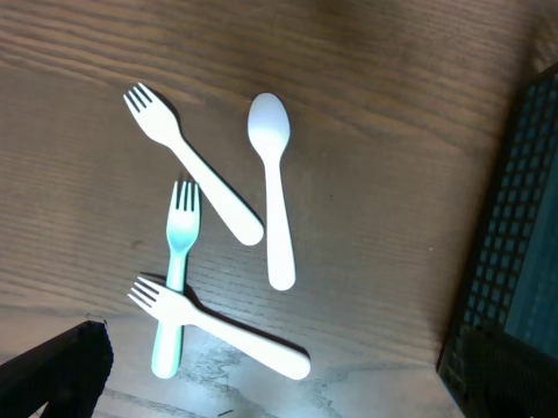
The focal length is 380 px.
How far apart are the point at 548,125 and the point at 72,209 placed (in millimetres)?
361

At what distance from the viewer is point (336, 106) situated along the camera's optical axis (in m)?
0.31

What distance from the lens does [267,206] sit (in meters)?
0.31

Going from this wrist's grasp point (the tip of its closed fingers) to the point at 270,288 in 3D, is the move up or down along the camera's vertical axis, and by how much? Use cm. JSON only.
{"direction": "down", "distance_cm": 3.2}

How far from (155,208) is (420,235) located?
221 millimetres

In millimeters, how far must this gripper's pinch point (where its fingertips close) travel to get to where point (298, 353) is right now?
235

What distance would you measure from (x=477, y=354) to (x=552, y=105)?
0.812ft

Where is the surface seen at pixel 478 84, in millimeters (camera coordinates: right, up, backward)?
(168, 105, -316)

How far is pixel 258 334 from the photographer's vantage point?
31.4 centimetres

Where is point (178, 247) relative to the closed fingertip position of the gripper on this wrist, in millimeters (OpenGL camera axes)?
(-80, 3, -207)

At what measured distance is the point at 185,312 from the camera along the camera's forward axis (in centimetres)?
30.3

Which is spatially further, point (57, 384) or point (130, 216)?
point (130, 216)

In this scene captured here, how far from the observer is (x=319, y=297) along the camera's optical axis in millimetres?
315

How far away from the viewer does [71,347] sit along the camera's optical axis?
8.4 cm

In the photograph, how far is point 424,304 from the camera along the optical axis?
0.32 m

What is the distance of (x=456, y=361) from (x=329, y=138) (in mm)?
205

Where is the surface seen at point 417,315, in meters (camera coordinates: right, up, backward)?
(0.118, -0.090, -0.318)

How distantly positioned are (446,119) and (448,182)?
0.05 m

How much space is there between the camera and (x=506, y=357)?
73 mm

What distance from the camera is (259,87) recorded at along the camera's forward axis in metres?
0.31

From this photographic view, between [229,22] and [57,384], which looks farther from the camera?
[229,22]

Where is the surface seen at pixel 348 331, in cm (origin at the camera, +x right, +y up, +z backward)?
(5.8, -10.3, -31.7)

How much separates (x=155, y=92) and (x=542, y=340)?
1.267 ft

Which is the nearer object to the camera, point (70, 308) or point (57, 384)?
point (57, 384)

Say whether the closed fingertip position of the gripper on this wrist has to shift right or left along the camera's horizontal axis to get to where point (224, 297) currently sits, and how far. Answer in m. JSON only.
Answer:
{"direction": "left", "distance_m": 0.044}
